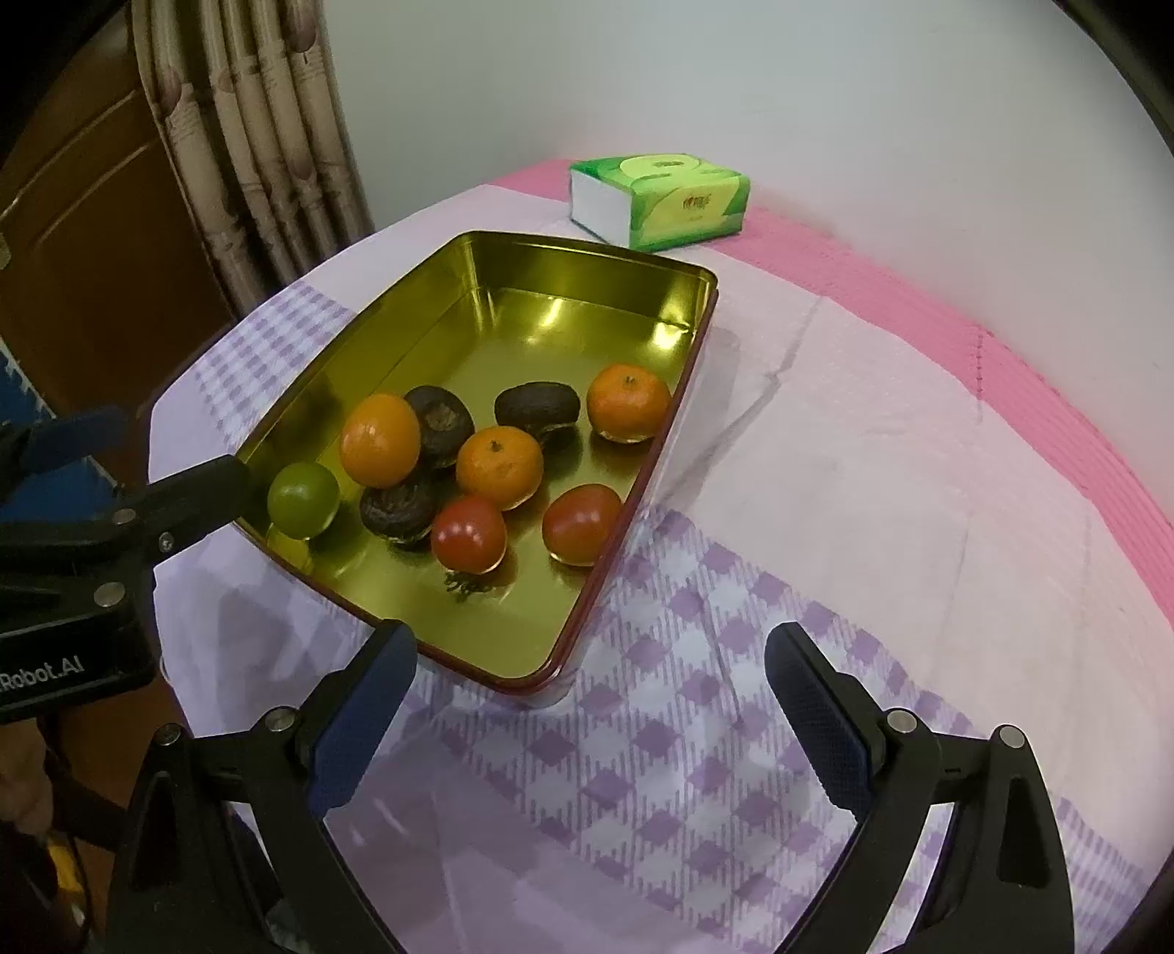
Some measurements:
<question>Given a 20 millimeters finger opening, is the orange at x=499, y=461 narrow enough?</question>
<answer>nope</answer>
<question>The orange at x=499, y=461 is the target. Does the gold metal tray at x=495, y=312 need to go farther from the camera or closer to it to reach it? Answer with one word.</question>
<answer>closer</answer>
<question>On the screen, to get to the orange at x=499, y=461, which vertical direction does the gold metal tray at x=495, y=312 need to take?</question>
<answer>down</answer>
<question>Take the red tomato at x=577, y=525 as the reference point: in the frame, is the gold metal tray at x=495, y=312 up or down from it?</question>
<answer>up</answer>
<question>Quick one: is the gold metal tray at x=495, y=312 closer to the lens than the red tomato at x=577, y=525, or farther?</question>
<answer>farther</answer>
